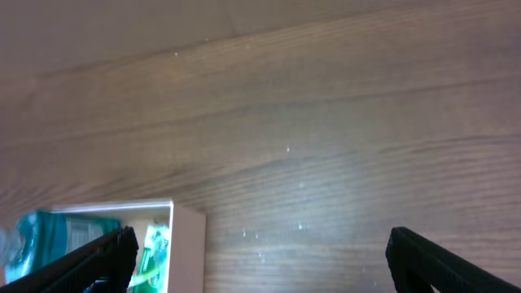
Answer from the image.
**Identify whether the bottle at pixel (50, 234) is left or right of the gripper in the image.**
left

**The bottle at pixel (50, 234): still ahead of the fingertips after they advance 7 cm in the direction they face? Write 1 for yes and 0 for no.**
1

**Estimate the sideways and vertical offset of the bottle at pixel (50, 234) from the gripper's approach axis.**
left: 22.1 cm and down: 12.9 cm

